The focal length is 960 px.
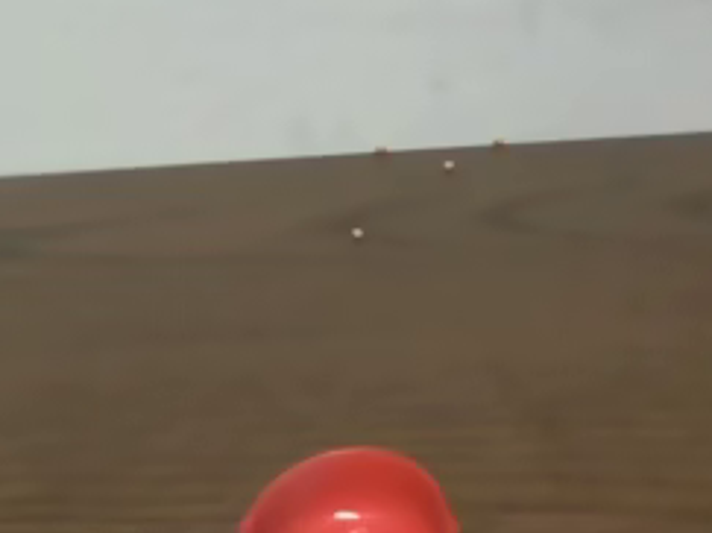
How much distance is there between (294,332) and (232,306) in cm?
4.2

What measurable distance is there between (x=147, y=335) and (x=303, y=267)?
0.289ft

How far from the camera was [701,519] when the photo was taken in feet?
1.044

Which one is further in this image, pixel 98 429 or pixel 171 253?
pixel 171 253

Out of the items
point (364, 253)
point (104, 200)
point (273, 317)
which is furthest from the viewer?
point (104, 200)

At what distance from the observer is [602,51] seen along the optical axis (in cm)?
58.2

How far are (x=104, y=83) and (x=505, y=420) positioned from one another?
0.356 m

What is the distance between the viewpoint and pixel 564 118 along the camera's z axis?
60.4cm

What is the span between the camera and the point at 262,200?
57.0 centimetres

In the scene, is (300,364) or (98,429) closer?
(98,429)

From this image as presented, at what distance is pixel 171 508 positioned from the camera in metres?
0.348

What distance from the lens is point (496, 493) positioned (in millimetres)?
339

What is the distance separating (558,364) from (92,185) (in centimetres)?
33.5

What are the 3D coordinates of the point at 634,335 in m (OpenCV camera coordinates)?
(0.125, 0.031, 0.416)

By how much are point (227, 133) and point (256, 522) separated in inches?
14.18

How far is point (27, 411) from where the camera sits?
0.409m

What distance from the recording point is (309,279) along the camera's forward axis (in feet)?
1.592

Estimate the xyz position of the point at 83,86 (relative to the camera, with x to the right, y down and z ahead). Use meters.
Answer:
(-0.166, -0.110, 0.601)

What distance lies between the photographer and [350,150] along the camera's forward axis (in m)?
0.619

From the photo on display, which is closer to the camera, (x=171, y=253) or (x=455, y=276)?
(x=455, y=276)

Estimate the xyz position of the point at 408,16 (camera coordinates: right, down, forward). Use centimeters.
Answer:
(3.3, -15.0, 57.5)

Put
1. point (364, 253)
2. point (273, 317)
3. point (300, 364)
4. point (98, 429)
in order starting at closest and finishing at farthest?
1. point (98, 429)
2. point (300, 364)
3. point (273, 317)
4. point (364, 253)
